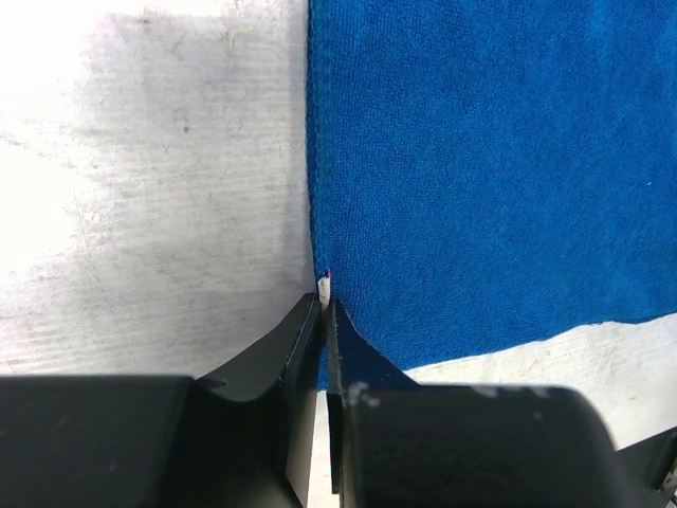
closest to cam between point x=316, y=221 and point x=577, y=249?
point x=316, y=221
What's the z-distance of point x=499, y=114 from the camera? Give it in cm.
14.6
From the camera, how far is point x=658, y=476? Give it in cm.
37.3
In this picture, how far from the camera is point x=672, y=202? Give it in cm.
20.7
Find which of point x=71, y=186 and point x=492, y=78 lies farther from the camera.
point x=492, y=78
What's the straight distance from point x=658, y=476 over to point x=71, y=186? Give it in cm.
49.7
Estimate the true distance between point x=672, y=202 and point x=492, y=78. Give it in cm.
13.9
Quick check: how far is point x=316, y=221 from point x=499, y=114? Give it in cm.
7.5
